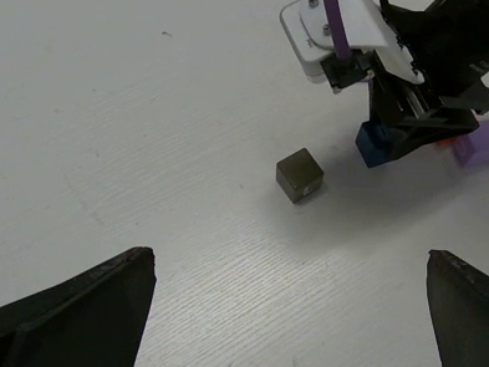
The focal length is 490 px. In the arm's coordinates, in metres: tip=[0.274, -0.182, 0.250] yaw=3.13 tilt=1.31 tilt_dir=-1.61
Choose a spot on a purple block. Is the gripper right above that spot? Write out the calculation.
Purple block: at (479, 147)
Going straight down, the gripper lands at: (263, 357)
Gap right in the picture ≈ 0.177 m
Gap up in the picture ≈ 0.173 m
Picture right, in the arm's axes = (cos(yaw), sin(yaw)) = (cos(3.13), sin(3.13)) = (-1.000, 0.012)
Picture up, in the arm's axes = (-sin(yaw), cos(yaw)) = (-0.012, -1.000)
Move = gap right × picture right + gap up × picture up = 0.177 × (-1.000, 0.012) + 0.173 × (-0.012, -1.000) = (-0.179, -0.171) m
Target = tip + move = (0.274, -0.182) + (-0.179, -0.171) = (0.095, -0.353) m
Distance to move = √((-0.179)² + (-0.171)²) = 0.248 m
Lined up (within 0.02 m)? 0.248 ≥ 0.02, so no
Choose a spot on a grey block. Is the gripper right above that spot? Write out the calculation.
Grey block: at (299, 174)
Going straight down, the gripper lands at: (263, 357)
Gap right in the picture ≈ 0.021 m
Gap up in the picture ≈ 0.139 m
Picture right, in the arm's axes = (cos(yaw), sin(yaw)) = (cos(3.13), sin(3.13)) = (-1.000, 0.012)
Picture up, in the arm's axes = (-sin(yaw), cos(yaw)) = (-0.012, -1.000)
Move = gap right × picture right + gap up × picture up = 0.021 × (-1.000, 0.012) + 0.139 × (-0.012, -1.000) = (-0.023, -0.139) m
Target = tip + move = (0.274, -0.182) + (-0.023, -0.139) = (0.251, -0.321) m
Distance to move = √((-0.023)² + (-0.139)²) = 0.141 m
Lined up (within 0.02 m)? 0.141 ≥ 0.02, so no
